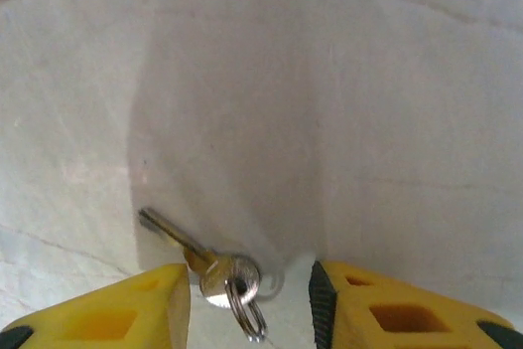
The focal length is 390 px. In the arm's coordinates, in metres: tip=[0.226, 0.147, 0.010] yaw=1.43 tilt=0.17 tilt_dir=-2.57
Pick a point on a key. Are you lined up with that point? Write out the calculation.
Key: pixel (210, 274)
Where the gripper would land: (251, 284)
Offset right in the picture ≈ -0.009 m
Offset up in the picture ≈ 0.003 m
Picture right, in the arm's axes = (cos(yaw), sin(yaw)) = (cos(1.43), sin(1.43)) = (0.140, 0.990)
Picture up, in the arm's axes = (-sin(yaw), cos(yaw)) = (-0.990, 0.140)
Move = offset right · picture right + offset up · picture up = -0.009 · (0.140, 0.990) + 0.003 · (-0.990, 0.140) = (-0.004, -0.008) m
New position = tip + move = (0.226, 0.147) + (-0.004, -0.008) = (0.222, 0.139) m
Distance to move = √((-0.004)² + (-0.008)²) = 0.009 m
Lined up (within 0.02 m)? 0.009 < 0.02, so yes
